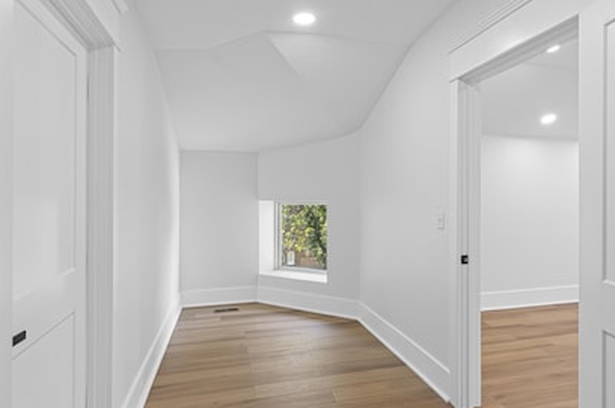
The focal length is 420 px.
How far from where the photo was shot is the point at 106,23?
1820mm

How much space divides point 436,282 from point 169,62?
2.55 m

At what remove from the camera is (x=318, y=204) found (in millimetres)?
4896

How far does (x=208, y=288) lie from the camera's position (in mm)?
4955

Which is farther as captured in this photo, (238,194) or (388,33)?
(238,194)

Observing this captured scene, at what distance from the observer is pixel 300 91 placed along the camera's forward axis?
141 inches

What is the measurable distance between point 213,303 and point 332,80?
9.62ft

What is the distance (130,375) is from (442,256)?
1.88 metres

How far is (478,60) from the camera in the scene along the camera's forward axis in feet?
6.90

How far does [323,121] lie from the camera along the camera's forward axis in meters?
4.05

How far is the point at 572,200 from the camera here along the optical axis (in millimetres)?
4710

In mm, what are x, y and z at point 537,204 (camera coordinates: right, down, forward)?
(2752, -2, 4676)

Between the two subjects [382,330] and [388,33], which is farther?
[382,330]

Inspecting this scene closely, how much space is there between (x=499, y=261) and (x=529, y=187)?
3.15 ft

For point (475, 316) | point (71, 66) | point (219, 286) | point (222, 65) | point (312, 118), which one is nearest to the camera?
point (71, 66)

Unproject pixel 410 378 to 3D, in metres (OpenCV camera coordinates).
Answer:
(0.71, 1.18, 2.74)

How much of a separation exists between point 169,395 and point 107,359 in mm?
930

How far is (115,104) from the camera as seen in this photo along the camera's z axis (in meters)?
1.95

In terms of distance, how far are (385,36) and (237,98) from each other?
4.86 ft

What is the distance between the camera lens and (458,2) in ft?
7.68

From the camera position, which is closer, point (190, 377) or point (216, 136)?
point (190, 377)

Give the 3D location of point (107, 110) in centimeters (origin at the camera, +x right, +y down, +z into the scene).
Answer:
(-84, -40, 191)

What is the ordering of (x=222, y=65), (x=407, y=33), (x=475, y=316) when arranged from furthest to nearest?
(x=222, y=65), (x=407, y=33), (x=475, y=316)
